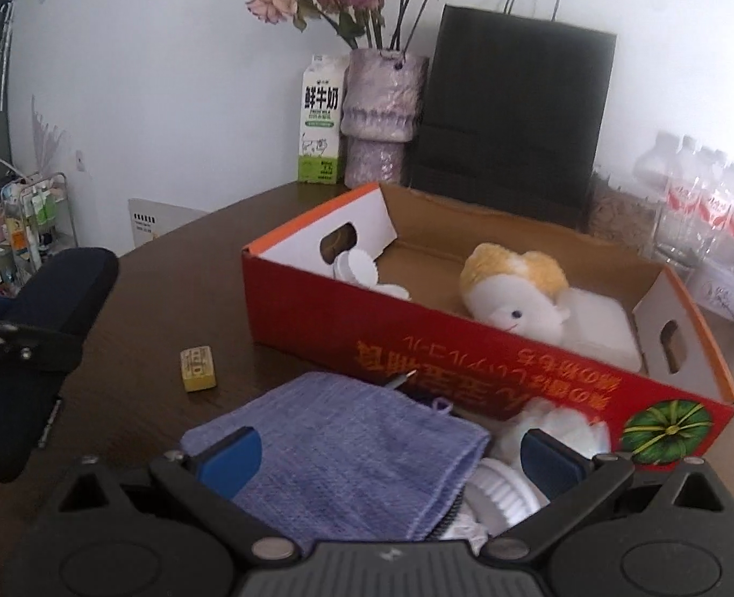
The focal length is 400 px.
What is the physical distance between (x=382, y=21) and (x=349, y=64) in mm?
132

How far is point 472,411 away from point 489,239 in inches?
9.02

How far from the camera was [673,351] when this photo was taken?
0.256 meters

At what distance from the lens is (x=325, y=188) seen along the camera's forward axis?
665 mm

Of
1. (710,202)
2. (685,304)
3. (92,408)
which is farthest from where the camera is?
(710,202)

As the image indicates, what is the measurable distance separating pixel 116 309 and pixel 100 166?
121.1 centimetres

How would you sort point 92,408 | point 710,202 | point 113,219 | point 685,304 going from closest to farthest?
1. point 92,408
2. point 685,304
3. point 710,202
4. point 113,219

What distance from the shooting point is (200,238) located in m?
0.457

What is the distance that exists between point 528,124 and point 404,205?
23.3cm

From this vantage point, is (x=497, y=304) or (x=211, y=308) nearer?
(x=497, y=304)

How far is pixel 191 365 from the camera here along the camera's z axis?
24.4cm

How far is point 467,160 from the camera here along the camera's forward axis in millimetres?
545

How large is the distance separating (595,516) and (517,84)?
556 mm

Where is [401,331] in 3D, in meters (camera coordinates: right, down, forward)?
(0.020, 0.018, 0.223)

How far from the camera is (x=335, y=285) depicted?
0.747ft

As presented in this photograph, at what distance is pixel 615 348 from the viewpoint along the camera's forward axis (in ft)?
0.789

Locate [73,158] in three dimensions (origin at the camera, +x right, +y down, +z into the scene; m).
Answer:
(-1.188, -0.593, 1.222)

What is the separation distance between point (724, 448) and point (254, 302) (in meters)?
0.383

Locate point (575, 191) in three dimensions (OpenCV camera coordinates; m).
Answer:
(0.282, -0.153, 0.484)

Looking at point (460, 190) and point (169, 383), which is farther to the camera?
point (460, 190)

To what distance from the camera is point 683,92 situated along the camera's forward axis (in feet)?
1.364

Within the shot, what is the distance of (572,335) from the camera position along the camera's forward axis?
0.830 ft

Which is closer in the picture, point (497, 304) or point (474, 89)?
point (497, 304)
